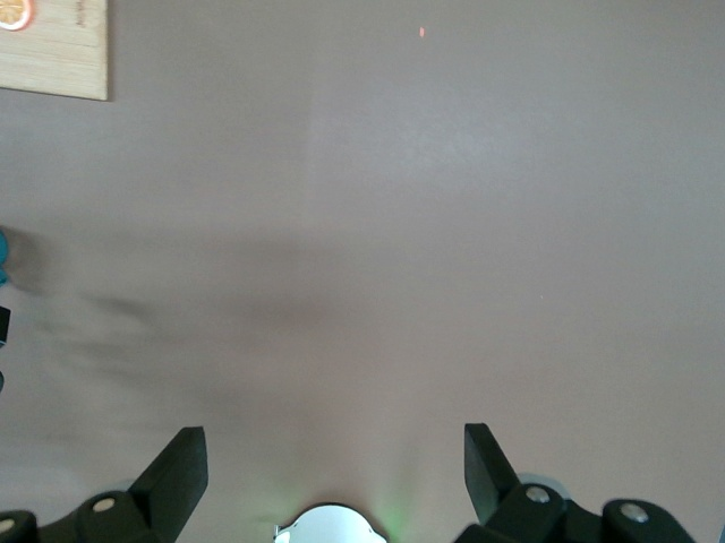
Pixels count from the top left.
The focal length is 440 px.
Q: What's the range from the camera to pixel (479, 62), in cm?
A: 59.3 centimeters
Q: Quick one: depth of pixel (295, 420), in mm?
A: 700 millimeters
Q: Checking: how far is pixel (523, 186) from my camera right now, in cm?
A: 62.8 centimeters
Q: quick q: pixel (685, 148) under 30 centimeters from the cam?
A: No
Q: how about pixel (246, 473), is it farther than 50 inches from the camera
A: No
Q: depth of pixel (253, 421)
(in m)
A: 0.699 meters
